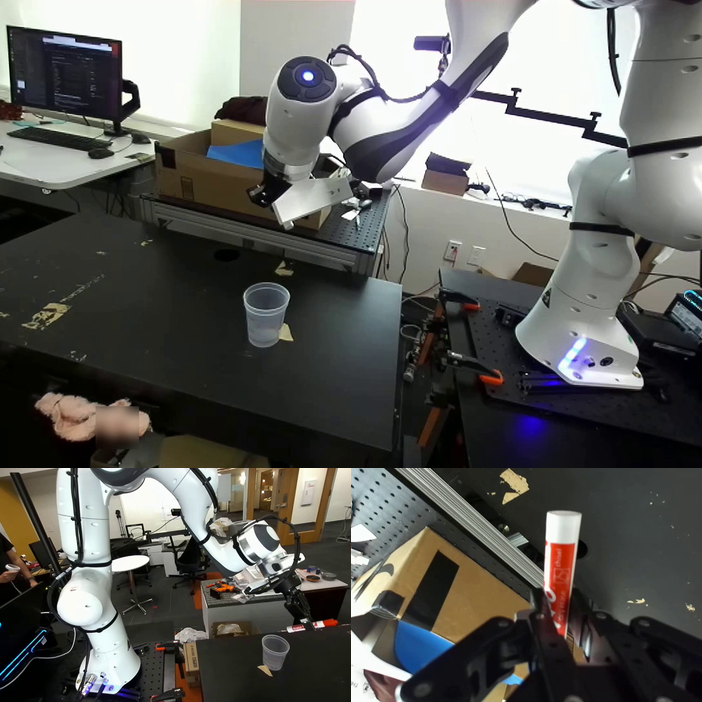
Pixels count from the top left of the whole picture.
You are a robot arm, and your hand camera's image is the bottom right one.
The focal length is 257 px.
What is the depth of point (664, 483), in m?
0.38
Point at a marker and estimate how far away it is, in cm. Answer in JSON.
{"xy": [561, 555], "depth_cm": 13.9}
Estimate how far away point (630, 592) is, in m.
0.62
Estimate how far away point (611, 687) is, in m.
0.09
